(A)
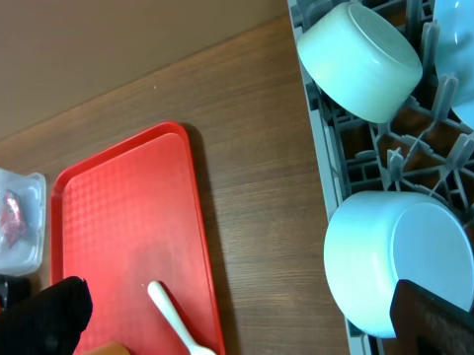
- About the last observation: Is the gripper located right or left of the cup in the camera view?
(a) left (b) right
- (a)
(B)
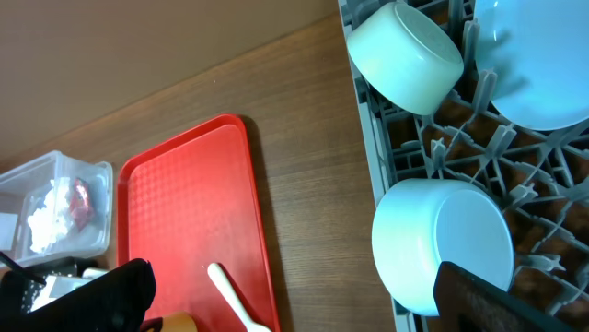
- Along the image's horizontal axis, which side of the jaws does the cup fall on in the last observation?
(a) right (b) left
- (a)
